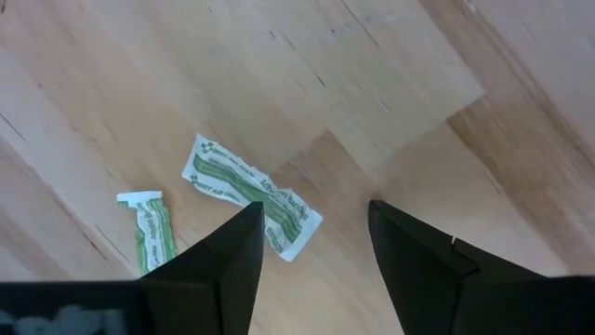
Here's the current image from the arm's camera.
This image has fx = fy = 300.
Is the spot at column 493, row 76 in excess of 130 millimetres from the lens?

Nope

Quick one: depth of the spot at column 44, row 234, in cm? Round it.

17 centimetres

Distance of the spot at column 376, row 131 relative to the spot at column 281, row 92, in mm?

34 millimetres

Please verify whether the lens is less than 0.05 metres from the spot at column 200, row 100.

Nope

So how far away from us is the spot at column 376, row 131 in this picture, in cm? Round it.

10 centimetres

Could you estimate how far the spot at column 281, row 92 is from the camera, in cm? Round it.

10 centimetres

